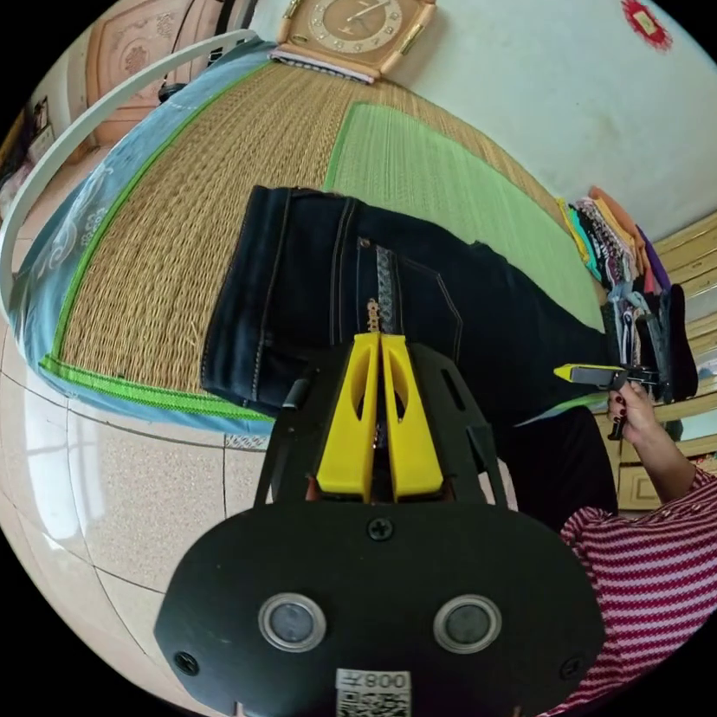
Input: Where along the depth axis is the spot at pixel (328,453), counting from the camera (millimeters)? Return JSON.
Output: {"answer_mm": 72}
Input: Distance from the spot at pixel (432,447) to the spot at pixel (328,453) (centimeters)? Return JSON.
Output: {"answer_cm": 3.2}
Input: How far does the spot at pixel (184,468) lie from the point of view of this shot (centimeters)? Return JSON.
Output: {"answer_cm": 56.9}
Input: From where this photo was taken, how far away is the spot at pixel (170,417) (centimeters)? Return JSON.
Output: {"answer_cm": 16.9}
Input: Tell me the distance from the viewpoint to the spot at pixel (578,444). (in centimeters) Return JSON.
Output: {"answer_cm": 36.5}
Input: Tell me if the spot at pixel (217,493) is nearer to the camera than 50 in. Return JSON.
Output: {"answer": true}
